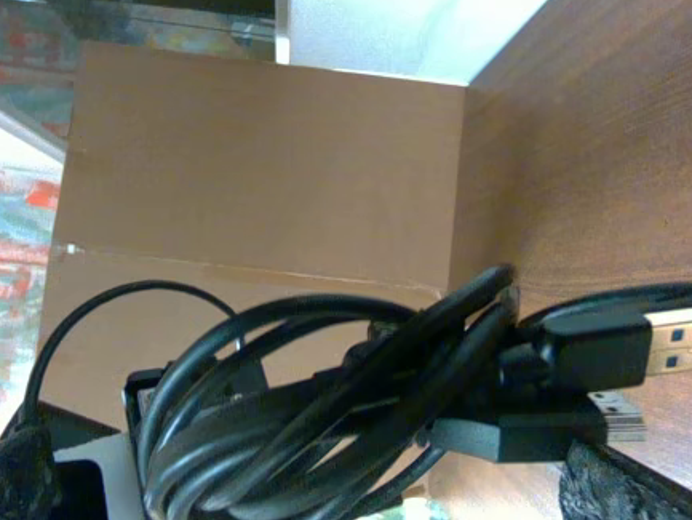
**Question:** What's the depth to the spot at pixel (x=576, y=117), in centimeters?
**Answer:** 63.8 centimeters.

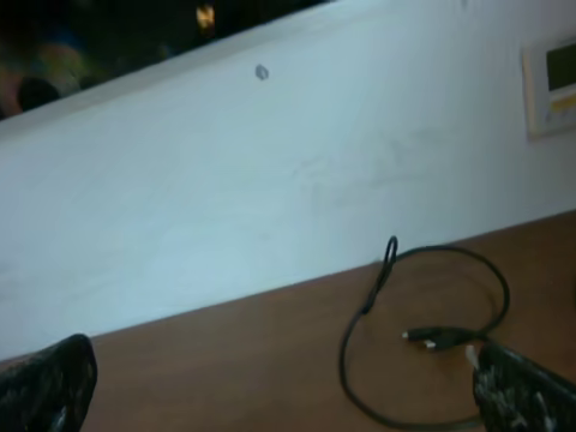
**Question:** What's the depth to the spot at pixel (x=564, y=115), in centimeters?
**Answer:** 54.3 centimeters.

